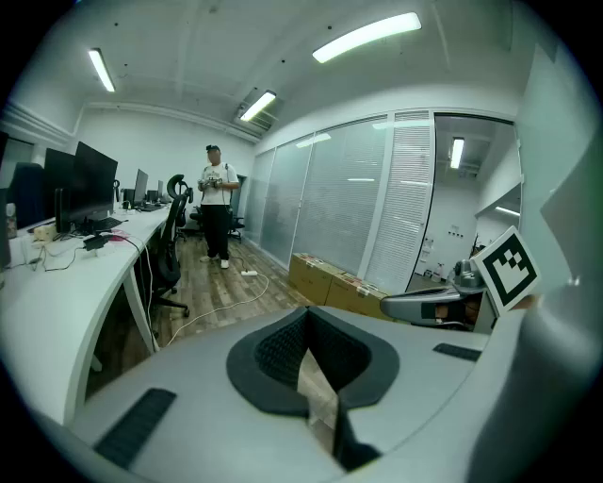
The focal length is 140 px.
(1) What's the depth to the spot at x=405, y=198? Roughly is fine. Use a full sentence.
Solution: The spot at x=405, y=198 sits 119cm from the camera.
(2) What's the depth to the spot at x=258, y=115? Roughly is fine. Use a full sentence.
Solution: The spot at x=258, y=115 sits 279cm from the camera.
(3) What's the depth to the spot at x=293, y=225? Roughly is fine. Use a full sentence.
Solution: The spot at x=293, y=225 sits 236cm from the camera.
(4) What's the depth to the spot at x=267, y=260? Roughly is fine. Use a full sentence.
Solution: The spot at x=267, y=260 sits 267cm from the camera.
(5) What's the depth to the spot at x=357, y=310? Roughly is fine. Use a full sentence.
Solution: The spot at x=357, y=310 sits 125cm from the camera.
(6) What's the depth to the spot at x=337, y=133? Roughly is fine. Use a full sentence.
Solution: The spot at x=337, y=133 sits 174cm from the camera.
